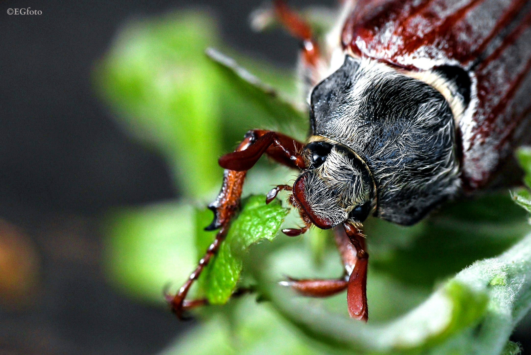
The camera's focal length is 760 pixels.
[request] How far off is pixel (x=41, y=103) from the green leaf at (x=169, y=93)?
[reply] Roughly 2.4 cm.
[request] depth of the green leaf at (x=169, y=93)
[reply] Roughly 5.6 cm.
[request] Depth to pixel (x=53, y=147), please.
[reply] Roughly 7.2 cm.
